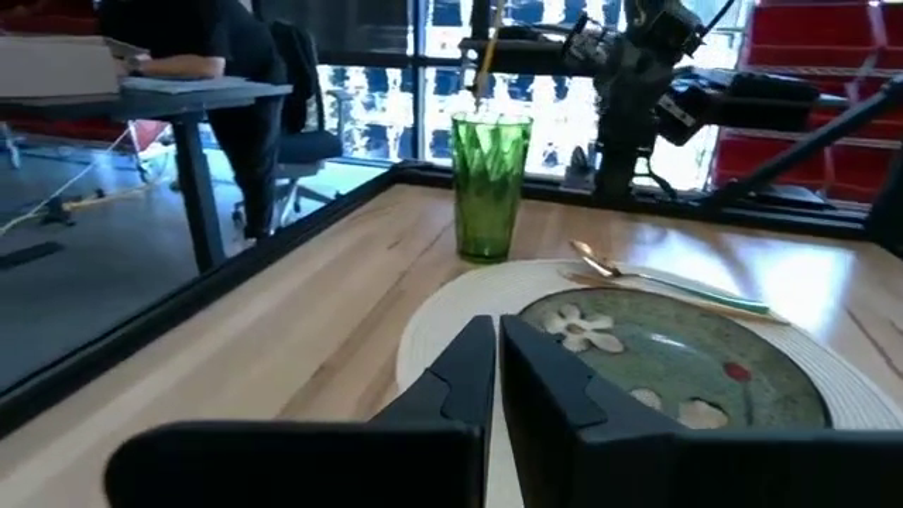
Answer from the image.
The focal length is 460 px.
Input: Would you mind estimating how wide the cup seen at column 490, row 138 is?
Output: Something like 0.070 metres.
